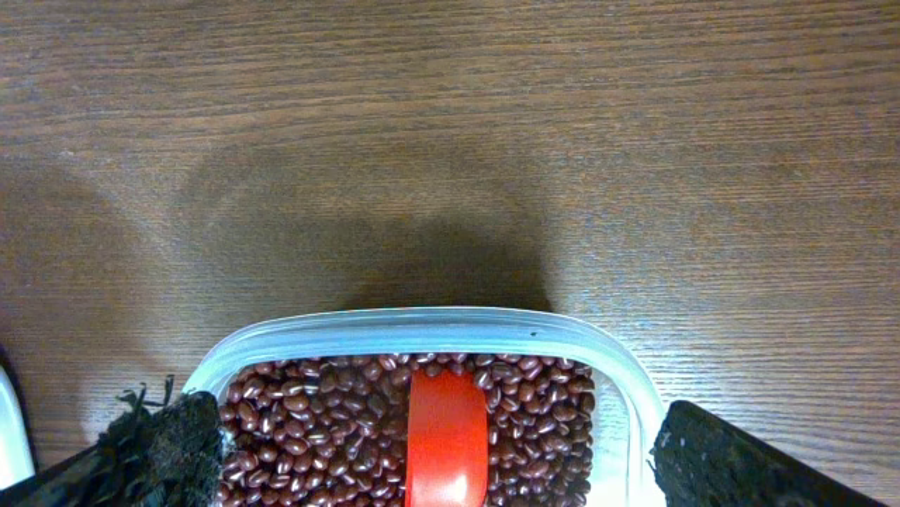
if the hand moves 2.5 cm straight ahead, does it still fall short of the red scoop
(yes/no)

Yes.

